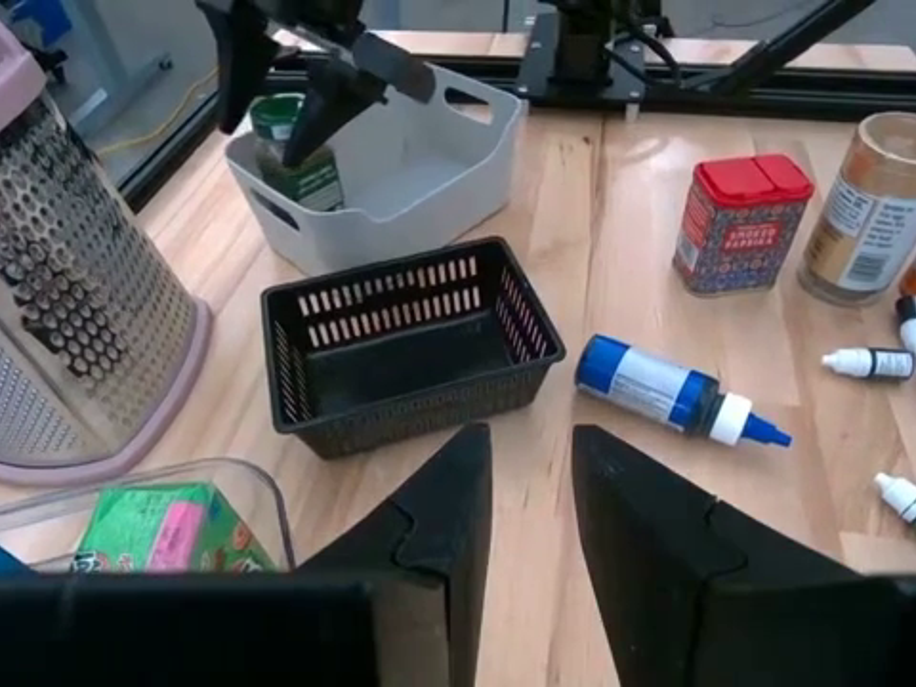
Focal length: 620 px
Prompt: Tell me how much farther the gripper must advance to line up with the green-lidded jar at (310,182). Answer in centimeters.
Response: 36.7 cm

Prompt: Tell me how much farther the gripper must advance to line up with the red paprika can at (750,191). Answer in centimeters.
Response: 29.3 cm

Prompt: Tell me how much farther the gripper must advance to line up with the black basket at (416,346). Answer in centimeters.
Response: 29.0 cm

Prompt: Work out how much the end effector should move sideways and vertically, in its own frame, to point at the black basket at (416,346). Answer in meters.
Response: 0.052 m to the left, then 0.083 m down

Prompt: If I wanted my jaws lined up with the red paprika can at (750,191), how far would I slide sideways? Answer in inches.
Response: 6.2 in to the right

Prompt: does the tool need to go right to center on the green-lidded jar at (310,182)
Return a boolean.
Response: False

